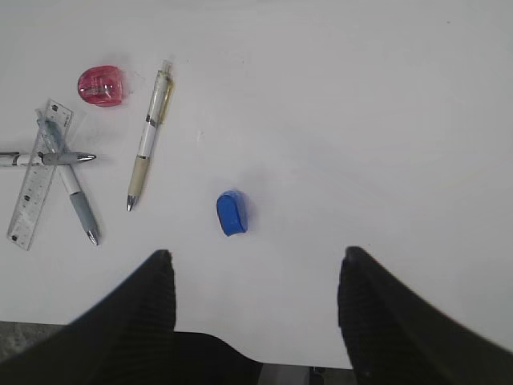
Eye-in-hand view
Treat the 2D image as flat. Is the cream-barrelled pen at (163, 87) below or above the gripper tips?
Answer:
In the 2D image, the cream-barrelled pen at (163, 87) is above the gripper tips.
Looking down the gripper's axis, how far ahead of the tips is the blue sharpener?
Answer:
0.20 meters along the approach axis.
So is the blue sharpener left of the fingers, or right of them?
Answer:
Easy: left.
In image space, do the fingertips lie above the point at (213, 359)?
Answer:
Yes.
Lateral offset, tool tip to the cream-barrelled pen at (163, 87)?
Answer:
0.08 meters left, approximately.
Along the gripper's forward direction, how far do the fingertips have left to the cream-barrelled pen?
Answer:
0.28 meters along the approach axis.
